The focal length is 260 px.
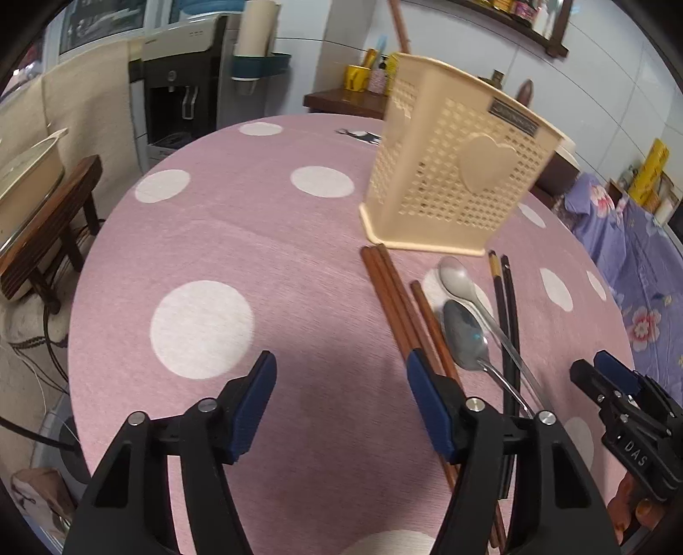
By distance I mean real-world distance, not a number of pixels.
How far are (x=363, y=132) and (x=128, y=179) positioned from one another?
0.791 metres

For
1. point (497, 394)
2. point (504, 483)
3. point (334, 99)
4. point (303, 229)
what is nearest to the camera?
point (504, 483)

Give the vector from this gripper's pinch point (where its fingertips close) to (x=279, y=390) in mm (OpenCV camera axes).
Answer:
(-34, 22, 1)

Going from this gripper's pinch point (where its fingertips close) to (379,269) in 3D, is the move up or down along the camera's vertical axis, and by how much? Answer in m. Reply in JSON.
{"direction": "up", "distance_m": 0.048}

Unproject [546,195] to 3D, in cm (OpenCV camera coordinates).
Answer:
(58.3, -25.9, 54.6)

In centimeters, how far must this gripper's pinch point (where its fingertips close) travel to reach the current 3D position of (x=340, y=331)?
3.3

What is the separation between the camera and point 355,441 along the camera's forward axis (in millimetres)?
122

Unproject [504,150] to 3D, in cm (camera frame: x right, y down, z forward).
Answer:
(12.0, -10.0, 14.7)

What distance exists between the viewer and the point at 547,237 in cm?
34.2

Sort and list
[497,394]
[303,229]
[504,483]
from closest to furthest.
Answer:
[504,483] < [497,394] < [303,229]

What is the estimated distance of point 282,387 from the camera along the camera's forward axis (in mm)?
134

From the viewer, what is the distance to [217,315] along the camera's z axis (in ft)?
0.495

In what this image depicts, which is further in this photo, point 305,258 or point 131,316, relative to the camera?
point 305,258

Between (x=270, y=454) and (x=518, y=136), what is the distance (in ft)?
0.848

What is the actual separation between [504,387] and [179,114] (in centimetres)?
92.3

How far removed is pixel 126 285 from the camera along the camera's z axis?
0.146 m

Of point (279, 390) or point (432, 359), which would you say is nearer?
point (279, 390)

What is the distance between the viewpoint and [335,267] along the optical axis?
0.196m

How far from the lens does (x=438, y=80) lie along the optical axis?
109mm

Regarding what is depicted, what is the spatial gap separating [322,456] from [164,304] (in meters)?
0.136

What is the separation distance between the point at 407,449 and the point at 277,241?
0.565 ft

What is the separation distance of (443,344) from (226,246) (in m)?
0.175

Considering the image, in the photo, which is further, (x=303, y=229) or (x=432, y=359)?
(x=303, y=229)

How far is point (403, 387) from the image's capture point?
0.146 m

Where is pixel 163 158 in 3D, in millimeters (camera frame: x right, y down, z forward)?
(-579, -416, 626)

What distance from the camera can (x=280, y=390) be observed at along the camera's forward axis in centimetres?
13.2

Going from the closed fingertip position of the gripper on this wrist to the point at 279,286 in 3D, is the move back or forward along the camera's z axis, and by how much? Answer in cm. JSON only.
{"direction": "forward", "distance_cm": 4.4}
